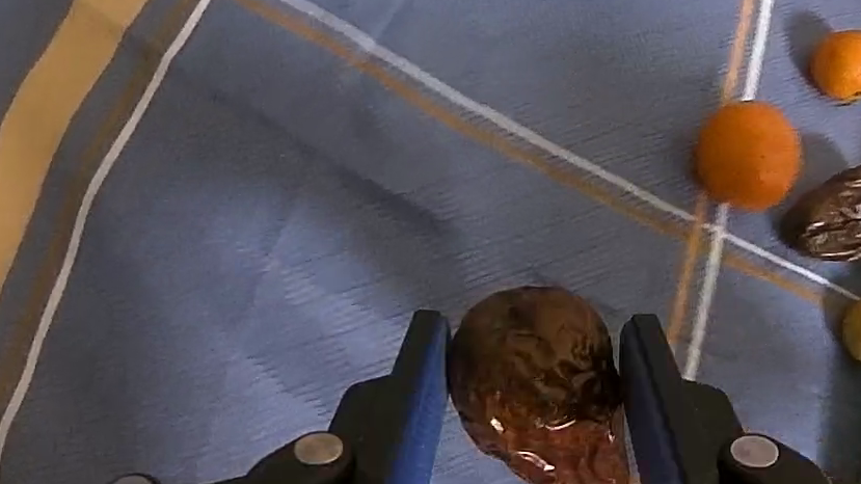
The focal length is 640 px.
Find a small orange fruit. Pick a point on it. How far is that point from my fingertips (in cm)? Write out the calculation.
Where the fingertips would meet: at (525, 326), depth ≈ 13.1 cm
Small orange fruit: at (745, 149), depth ≈ 20.6 cm
Forward = object depth - fingertip depth = 20.6 - 13.1 = 7.5 cm
Right of the fingertips ≈ 7.3 cm
Down from the fingertips ≈ -3.9 cm
Distance = sqrt(forward^2 + right^2 + down^2) = sqrt(7.5^2 + 7.3^2 + (-3.9)^2) = 11.2 cm
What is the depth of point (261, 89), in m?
0.188
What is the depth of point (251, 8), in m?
0.195
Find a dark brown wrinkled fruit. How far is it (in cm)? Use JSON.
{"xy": [531, 360], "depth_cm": 10.9}
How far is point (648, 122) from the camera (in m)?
0.228
